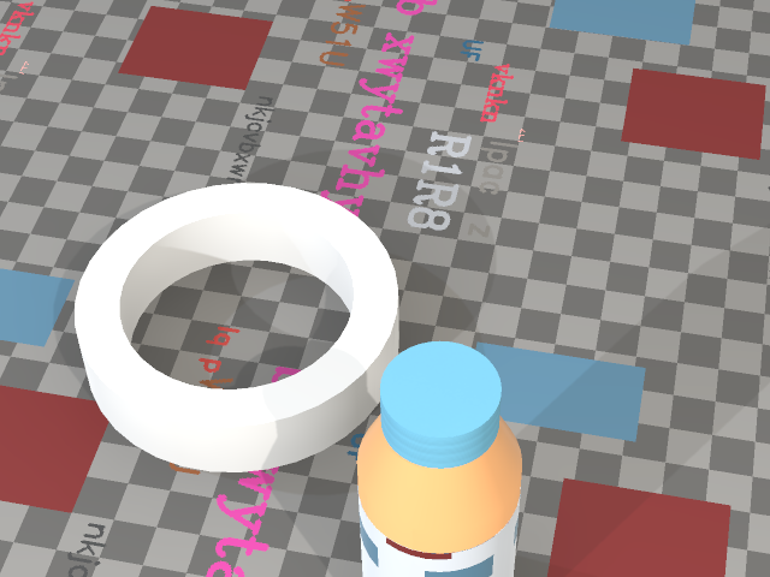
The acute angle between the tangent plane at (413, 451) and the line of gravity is 0 degrees.
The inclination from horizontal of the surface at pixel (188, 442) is 90 degrees.
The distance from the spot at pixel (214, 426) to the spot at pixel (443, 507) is 4.3 in.
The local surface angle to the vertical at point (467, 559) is 0 degrees.
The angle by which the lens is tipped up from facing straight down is 41 degrees.
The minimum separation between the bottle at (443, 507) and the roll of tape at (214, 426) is 1.7 in.
